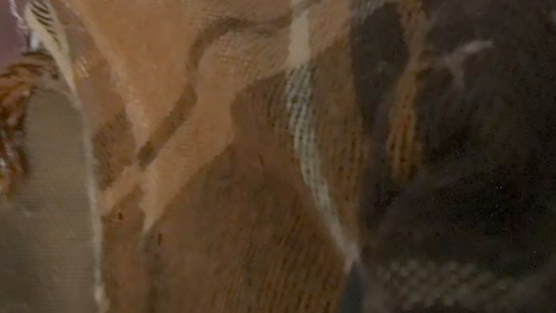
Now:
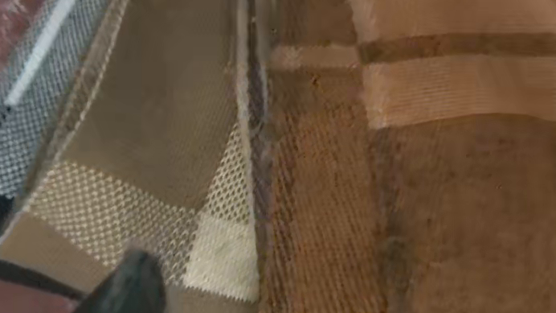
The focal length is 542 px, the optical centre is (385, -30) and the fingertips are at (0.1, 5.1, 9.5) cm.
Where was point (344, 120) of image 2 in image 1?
[134, 237]
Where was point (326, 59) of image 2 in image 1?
[126, 184]
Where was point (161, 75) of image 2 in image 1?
[24, 274]
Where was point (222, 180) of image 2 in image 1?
out of view
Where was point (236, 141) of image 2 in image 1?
[103, 302]
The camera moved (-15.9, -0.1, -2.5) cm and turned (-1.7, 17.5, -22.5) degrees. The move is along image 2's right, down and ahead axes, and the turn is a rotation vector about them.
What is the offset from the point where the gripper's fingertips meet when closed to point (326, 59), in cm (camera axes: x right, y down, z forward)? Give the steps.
Match in image 1: (126, 184)
Lens distortion: small
Corrected for the turn = (126, 184) rotated by (1.7, -17.5, 22.5) degrees = (-197, 38)
Parallax in x = -197 - 326 = -523 px
Pixels from centre = -197 - 385 = -582 px
Depth = (focal length * move right - pixels from centre * move ahead) / parallax = (542 * (-15.9) - (-582) * (-2.5)) / (-523) = (-8617.8 - 1455) / (-523) = -10072.8 / (-523) = 19.3 cm
Right of the camera ≈ -2.1 cm
Down from the camera ≈ 3.0 cm
Offset = (right, down, depth) - fingertips = (-2.1, 3.0, 19.3) - (0.1, 5.1, 9.5) = (-2.2, -2.1, 9.8) cm
Would the fingertips close on that exact spot? no
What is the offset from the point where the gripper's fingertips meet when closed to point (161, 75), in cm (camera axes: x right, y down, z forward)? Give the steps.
Match in image 1: (24, 274)
Lens distortion: small
Corrected for the turn = (24, 274) rotated by (1.7, -17.5, 22.5) degrees = (-413, 105)
Parallax in x = -413 - 161 = -574 px
Pixels from centre = -413 - 385 = -798 px
Depth = (focal length * move right - pixels from centre * move ahead) / parallax = (542 * (-15.9) - (-798) * (-2.5)) / (-574) = (-8617.8 - 1995) / (-574) = -10612.8 / (-574) = 18.5 cm
Right of the camera ≈ -7.7 cm
Down from the camera ≈ 3.3 cm
Offset = (right, down, depth) - fingertips = (-7.7, 3.3, 18.5) - (0.1, 5.1, 9.5) = (-7.8, -1.8, 9.0) cm
Would the fingertips close on that exact spot? no
